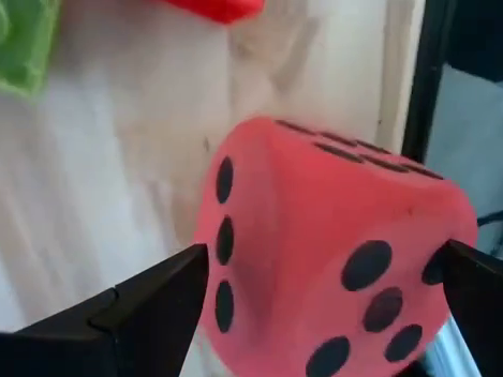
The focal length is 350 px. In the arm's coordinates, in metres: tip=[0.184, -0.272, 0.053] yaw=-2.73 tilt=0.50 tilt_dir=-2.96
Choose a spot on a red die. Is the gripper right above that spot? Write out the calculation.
Red die: at (331, 257)
Going straight down, the gripper lands at: (323, 256)
Error right in the picture ≈ -0.009 m (measured parallel to the ground, though from here the point appears right of the landing spot)
Error up in the picture ≈ 0.014 m
Picture right, in the arm's axes = (cos(yaw), sin(yaw)) = (cos(-2.73), sin(-2.73)) = (-0.916, -0.400)
Picture up, in the arm's axes = (-sin(yaw), cos(yaw)) = (0.400, -0.916)
Move = error right * picture right + error up * picture up = -0.009 * (-0.916, -0.400) + 0.014 * (0.400, -0.916) = (0.014, -0.009) m
Target = tip + move = (0.184, -0.272) + (0.014, -0.009) = (0.198, -0.281) m
Distance to move = sqrt(0.014^2 + (-0.009)^2) = 0.017 m
Lined up (within 0.02 m)? 0.017 < 0.02, so yes
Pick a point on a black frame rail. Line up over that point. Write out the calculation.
Black frame rail: at (424, 64)
Going straight down, the gripper lands at: (323, 256)
Error right in the picture ≈ 0.098 m
Error up in the picture ≈ 0.047 m
Picture right, in the arm's axes = (cos(yaw), sin(yaw)) = (cos(-2.73), sin(-2.73)) = (-0.916, -0.400)
Picture up, in the arm's axes = (-sin(yaw), cos(yaw)) = (0.400, -0.916)
Move = error right * picture right + error up * picture up = 0.098 * (-0.916, -0.400) + 0.047 * (0.400, -0.916) = (-0.071, -0.082) m
Target = tip + move = (0.184, -0.272) + (-0.071, -0.082) = (0.113, -0.354) m
Distance to move = sqrt((-0.071)^2 + (-0.082)^2) = 0.108 m
Already lined up (within 0.02 m)? 0.108 >= 0.02, so no
